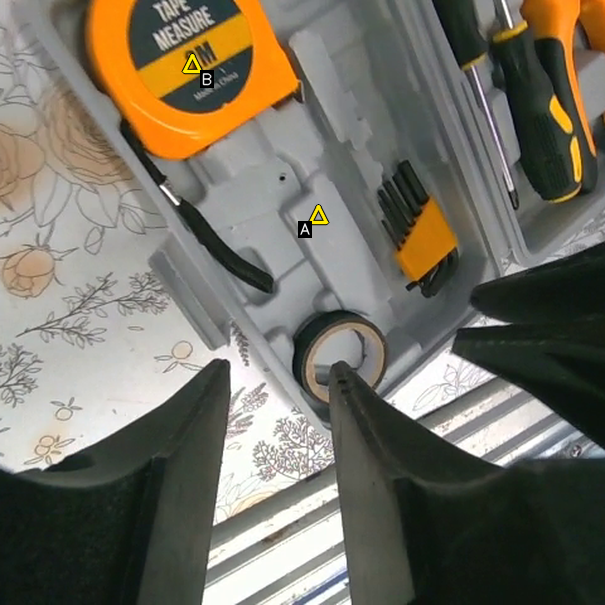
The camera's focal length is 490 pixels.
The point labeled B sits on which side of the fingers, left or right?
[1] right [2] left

[2] left

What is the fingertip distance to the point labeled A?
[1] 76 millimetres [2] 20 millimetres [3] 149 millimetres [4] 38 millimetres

[1] 76 millimetres

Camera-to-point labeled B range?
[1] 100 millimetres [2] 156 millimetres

[2] 156 millimetres

